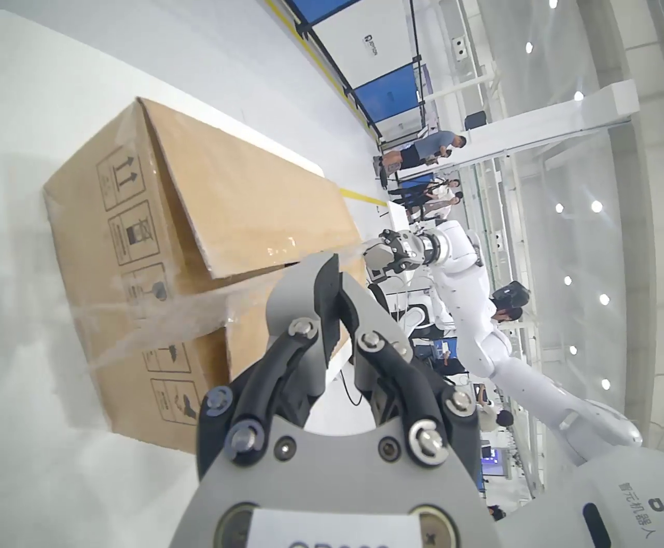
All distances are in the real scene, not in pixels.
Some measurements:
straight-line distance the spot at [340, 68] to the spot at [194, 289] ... 394 centimeters
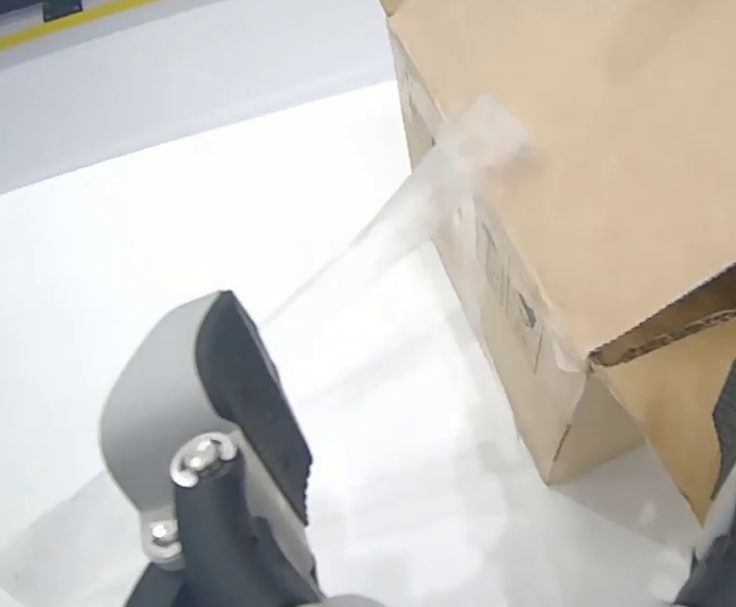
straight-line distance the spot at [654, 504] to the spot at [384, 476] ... 16 centimeters
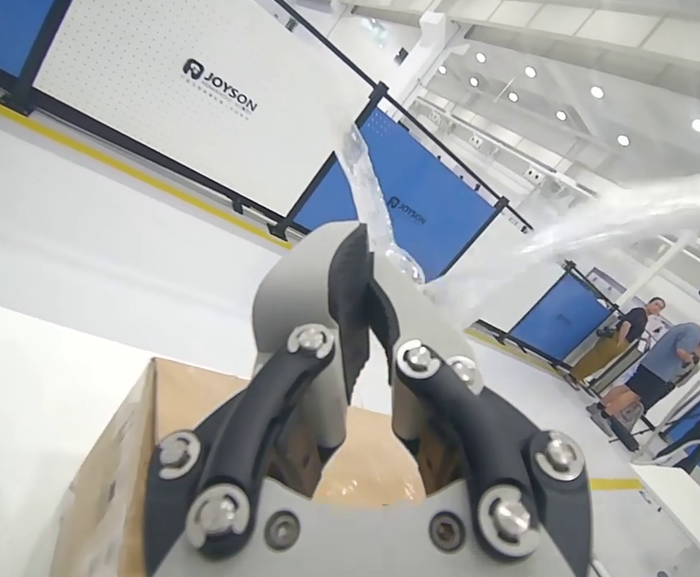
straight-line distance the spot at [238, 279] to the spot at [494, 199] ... 214 centimeters
